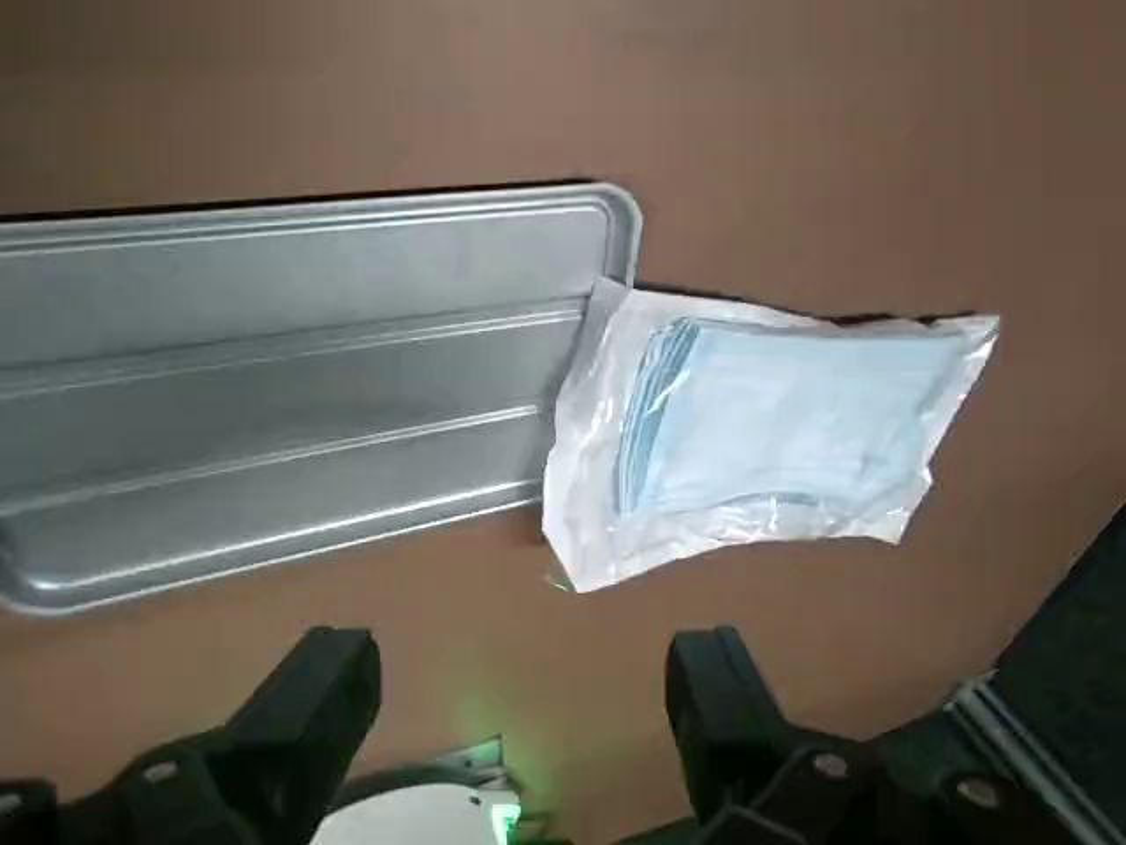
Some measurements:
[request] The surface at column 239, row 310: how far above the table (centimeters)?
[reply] ~0.0 centimetres
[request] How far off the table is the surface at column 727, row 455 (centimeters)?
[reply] ~2.2 centimetres
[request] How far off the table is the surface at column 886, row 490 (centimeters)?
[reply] ~3.0 centimetres
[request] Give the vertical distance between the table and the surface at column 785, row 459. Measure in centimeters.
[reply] ~2.3 centimetres
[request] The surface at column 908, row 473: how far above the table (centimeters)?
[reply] ~2.9 centimetres
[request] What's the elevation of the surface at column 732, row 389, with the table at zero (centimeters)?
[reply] ~1.6 centimetres
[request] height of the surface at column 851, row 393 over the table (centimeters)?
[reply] ~1.8 centimetres
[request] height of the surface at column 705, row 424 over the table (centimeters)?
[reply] ~1.8 centimetres
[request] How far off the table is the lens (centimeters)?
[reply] ~22.0 centimetres
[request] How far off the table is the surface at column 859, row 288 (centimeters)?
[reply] ~0.0 centimetres
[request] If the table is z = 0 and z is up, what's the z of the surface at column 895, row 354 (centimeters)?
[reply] ~1.6 centimetres
